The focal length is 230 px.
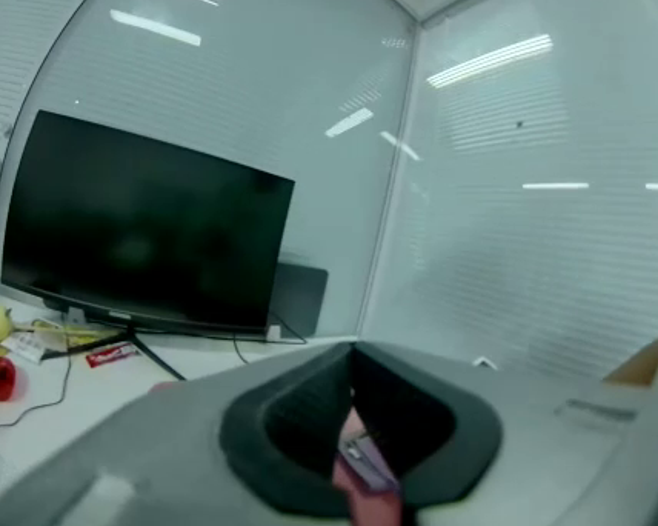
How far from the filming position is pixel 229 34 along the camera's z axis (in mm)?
502

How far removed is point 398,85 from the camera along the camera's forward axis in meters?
0.856

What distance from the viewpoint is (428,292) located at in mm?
766

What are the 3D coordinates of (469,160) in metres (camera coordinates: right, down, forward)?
(0.481, -0.339, 0.662)

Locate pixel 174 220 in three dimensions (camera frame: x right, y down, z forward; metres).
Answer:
(-0.327, -0.081, 0.436)

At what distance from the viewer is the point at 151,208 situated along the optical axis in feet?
1.344

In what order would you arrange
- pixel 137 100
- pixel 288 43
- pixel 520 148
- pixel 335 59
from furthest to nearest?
pixel 335 59 > pixel 288 43 > pixel 520 148 > pixel 137 100

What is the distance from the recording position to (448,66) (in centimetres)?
71.7

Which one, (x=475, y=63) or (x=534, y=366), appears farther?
(x=475, y=63)

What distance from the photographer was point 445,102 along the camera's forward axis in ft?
2.422

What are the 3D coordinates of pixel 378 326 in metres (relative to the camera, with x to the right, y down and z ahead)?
(0.201, 0.263, 0.930)

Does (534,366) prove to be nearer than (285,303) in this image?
Yes

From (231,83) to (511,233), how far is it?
95.1cm

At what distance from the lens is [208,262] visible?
48.3 centimetres

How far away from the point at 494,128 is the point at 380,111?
0.467 metres

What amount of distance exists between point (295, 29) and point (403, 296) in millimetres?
1079

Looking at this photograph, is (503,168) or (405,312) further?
(405,312)

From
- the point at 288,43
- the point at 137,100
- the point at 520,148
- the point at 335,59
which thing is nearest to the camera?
the point at 137,100

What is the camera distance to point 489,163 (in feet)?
1.981

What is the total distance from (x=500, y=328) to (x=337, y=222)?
632 millimetres

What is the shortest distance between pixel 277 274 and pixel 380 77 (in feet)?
3.035

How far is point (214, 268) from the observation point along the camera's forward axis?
1.614 ft

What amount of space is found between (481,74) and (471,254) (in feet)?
2.282
